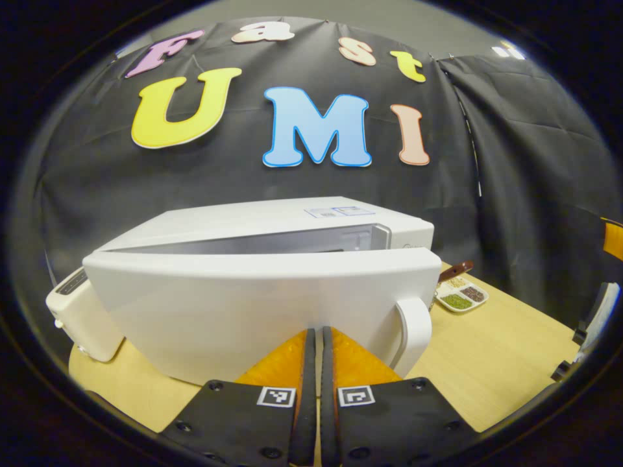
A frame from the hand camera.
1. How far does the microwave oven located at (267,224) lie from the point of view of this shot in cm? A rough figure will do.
I'd estimate 23 cm.
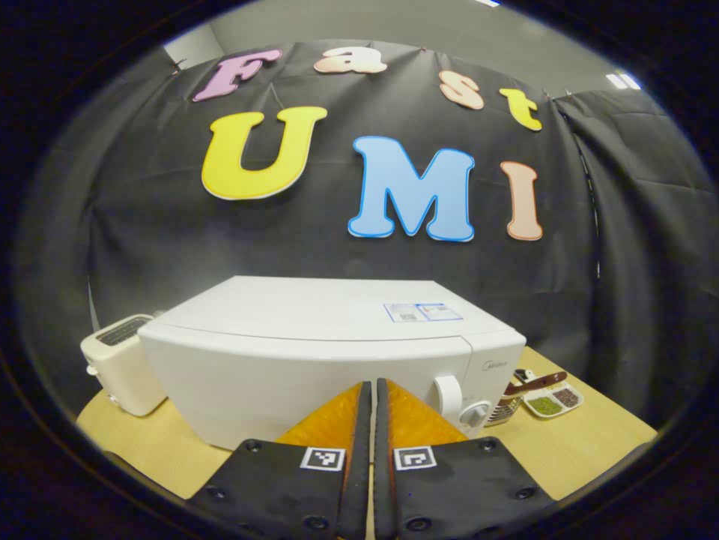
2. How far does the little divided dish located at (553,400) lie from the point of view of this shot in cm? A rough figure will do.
I'd estimate 34 cm.
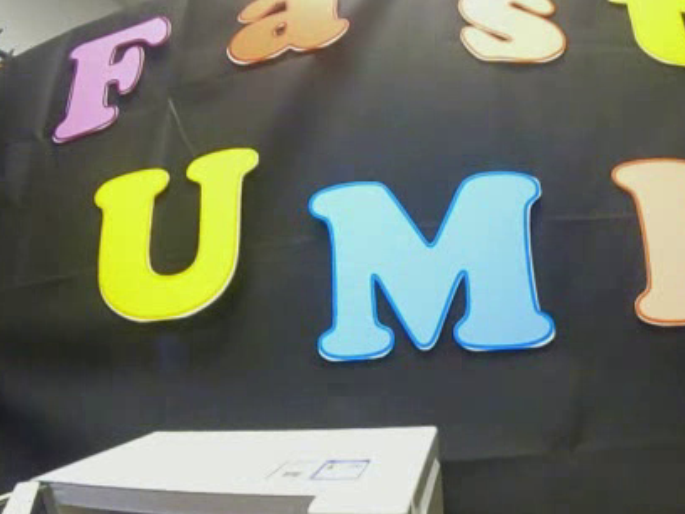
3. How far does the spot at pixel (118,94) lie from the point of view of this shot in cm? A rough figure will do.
I'd estimate 101 cm.
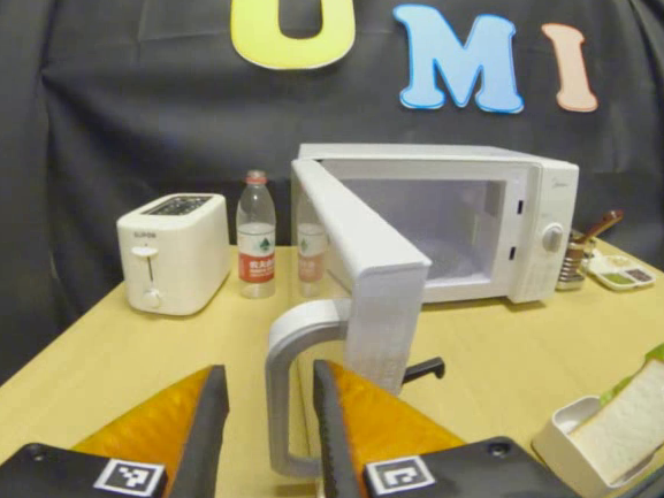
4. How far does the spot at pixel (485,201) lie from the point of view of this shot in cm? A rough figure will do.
I'd estimate 61 cm.
